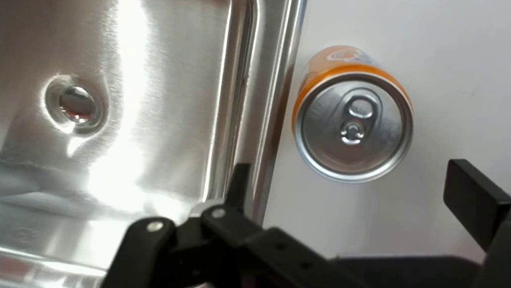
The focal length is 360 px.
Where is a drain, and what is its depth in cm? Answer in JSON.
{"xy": [77, 104], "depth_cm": 41.8}
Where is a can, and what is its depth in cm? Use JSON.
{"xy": [353, 111], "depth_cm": 17.5}
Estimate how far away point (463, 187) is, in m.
0.145
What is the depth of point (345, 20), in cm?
24.7
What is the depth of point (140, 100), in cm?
40.3
